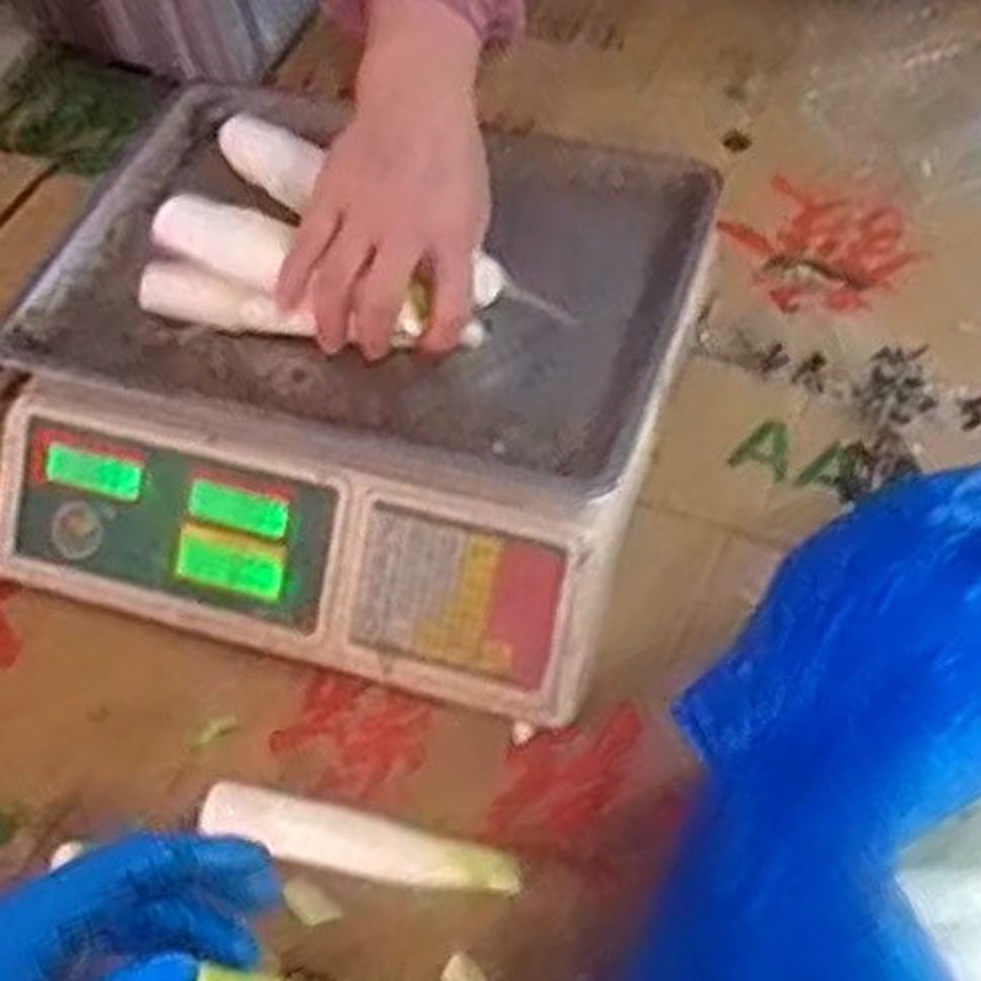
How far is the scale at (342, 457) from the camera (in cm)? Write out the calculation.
Opposite edges: (0, 323), (634, 502)
Physical size ≈ 35.7 cm
Size in pixels = √((634 - 0)² + (502 - 323)²) = 659 px
Focal length ≈ 1360 px
Distance from the camera = focal length · physical size / size in pixels = 1360 · 35.7 / 659 = 73.7 cm
